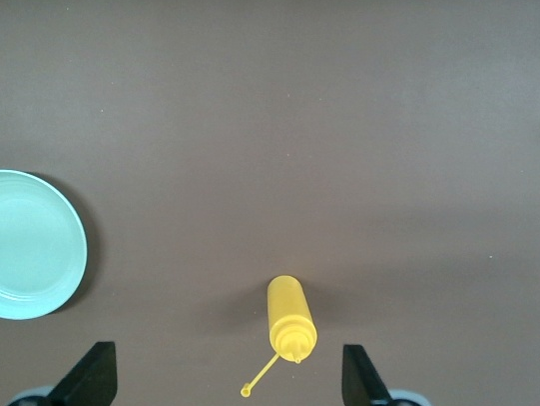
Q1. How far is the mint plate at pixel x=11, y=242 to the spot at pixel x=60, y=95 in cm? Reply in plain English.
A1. From the mint plate at pixel x=11, y=242 to the spot at pixel x=60, y=95 it is 20.6 cm.

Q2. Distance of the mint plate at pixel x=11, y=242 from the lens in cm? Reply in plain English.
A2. The image puts the mint plate at pixel x=11, y=242 at a depth of 50.0 cm.

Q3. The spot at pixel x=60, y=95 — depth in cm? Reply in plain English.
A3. From the lens, the spot at pixel x=60, y=95 is about 48.2 cm away.

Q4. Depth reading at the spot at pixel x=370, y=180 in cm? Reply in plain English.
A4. From the viewpoint of this photo, the spot at pixel x=370, y=180 is 50.4 cm away.

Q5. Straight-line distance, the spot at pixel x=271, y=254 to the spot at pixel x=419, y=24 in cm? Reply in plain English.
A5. Between the spot at pixel x=271, y=254 and the spot at pixel x=419, y=24, the distance is 34.1 cm.

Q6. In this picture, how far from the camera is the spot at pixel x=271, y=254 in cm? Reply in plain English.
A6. The spot at pixel x=271, y=254 appears at a camera distance of 51.5 cm.

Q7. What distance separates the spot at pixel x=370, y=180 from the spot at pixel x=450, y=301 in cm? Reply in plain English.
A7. A string stretched from the spot at pixel x=370, y=180 to the spot at pixel x=450, y=301 would measure 20.2 cm.

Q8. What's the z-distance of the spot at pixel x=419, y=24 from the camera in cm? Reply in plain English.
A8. Along the camera's viewing axis, the spot at pixel x=419, y=24 is 48.0 cm out.

